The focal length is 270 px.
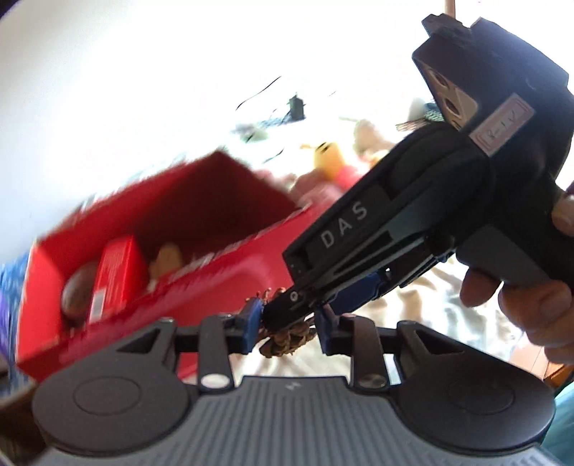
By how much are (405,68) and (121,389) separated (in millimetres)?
1268

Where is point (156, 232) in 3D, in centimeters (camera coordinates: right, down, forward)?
(-18.5, -0.9, 31.9)

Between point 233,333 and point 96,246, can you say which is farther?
point 96,246

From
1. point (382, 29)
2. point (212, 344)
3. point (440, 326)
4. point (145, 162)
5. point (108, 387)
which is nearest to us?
point (108, 387)

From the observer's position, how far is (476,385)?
0.05m

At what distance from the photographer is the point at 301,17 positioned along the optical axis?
0.58 meters

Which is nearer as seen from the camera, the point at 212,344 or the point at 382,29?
the point at 212,344

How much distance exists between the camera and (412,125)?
106.8 centimetres

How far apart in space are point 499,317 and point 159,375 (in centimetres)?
33.7

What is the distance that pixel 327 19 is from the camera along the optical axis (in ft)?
2.04

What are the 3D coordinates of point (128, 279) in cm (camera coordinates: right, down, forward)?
(-17.0, 4.1, 23.1)

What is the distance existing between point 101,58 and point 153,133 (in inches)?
9.87

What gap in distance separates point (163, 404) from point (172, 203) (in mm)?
309

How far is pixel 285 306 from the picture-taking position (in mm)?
122

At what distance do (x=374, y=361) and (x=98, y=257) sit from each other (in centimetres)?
35.1

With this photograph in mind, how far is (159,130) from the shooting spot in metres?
0.57

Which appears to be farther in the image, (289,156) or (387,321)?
(289,156)

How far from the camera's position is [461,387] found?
5.0cm

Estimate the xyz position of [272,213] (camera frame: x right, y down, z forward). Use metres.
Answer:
(-0.024, -0.026, 0.268)

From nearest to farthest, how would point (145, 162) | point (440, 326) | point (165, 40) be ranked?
point (440, 326), point (165, 40), point (145, 162)

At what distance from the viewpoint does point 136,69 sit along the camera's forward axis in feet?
1.47

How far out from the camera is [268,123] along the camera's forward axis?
669mm

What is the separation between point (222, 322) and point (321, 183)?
0.31 m
